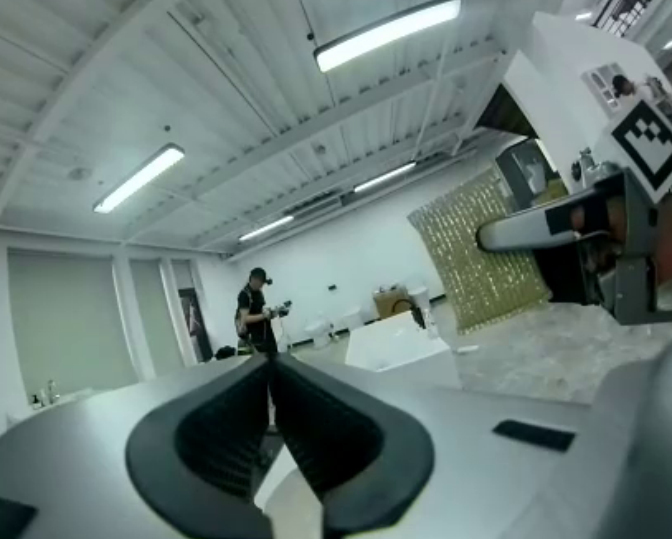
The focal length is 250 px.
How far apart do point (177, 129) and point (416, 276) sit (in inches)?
189.55

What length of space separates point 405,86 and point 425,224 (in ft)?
9.426

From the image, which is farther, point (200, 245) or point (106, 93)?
point (200, 245)

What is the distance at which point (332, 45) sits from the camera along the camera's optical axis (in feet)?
4.171

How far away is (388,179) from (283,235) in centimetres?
237.0

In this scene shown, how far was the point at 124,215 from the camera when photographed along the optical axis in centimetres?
248.6

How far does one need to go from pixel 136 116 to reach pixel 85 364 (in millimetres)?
2904

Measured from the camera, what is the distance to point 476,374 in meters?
2.191

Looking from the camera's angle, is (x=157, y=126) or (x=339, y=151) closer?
(x=157, y=126)

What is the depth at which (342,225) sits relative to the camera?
5.108 metres

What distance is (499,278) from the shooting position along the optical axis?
0.212 meters

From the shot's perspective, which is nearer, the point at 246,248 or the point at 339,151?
the point at 339,151

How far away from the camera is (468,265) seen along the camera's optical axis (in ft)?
0.736

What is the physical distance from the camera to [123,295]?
107.90 inches

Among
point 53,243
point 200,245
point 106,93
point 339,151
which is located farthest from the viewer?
point 200,245

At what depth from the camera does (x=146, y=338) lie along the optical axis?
3027mm

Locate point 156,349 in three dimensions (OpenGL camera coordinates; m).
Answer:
(-2.680, -1.351, -3.164)

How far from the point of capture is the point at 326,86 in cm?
201.8

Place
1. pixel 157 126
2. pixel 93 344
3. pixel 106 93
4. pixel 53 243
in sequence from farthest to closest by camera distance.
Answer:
pixel 93 344, pixel 53 243, pixel 157 126, pixel 106 93

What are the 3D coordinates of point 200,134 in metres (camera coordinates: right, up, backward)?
(-1.214, 1.256, -1.866)

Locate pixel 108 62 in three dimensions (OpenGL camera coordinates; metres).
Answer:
(-1.149, 1.105, -0.679)

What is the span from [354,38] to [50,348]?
4.086 m

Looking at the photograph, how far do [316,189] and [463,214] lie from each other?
4.055 meters
